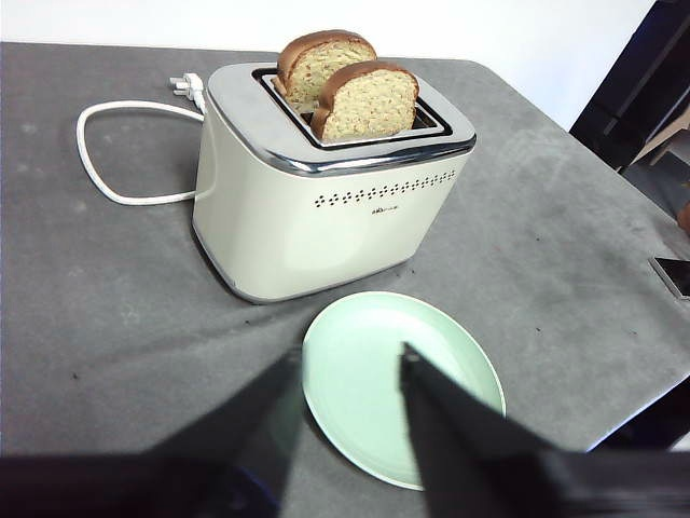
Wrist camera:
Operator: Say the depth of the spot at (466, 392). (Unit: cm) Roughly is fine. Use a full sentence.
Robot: Relative to the camera, the spot at (466, 392) sits at a depth of 10 centimeters.
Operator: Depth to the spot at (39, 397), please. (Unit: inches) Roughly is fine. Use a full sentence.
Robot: The spot at (39, 397) has a depth from the camera of 15 inches.
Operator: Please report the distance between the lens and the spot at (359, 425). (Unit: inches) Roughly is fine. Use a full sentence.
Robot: Along the camera's viewing axis, the spot at (359, 425) is 17 inches out.
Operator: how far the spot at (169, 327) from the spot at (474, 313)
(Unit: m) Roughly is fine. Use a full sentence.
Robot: Measured in 3D, the distance from the spot at (169, 327) to the spot at (474, 313) is 0.34 meters.
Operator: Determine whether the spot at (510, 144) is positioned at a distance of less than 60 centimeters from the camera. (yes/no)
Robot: no
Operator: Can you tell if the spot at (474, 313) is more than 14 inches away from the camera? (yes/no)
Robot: yes
